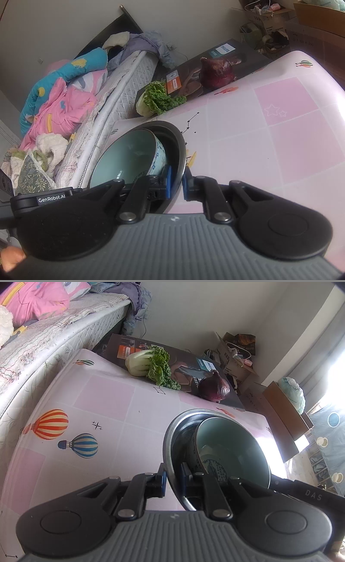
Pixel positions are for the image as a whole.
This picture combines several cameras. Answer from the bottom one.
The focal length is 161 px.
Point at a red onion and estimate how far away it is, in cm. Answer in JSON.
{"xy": [214, 387], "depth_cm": 46.1}
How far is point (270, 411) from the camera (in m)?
0.878
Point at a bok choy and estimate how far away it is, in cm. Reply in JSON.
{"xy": [149, 365], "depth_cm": 40.7}
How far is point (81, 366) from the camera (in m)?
0.314
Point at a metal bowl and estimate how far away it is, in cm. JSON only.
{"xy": [172, 433], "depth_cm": 15.5}
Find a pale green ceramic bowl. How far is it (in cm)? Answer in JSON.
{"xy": [233, 445], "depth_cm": 20.9}
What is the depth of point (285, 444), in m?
0.791
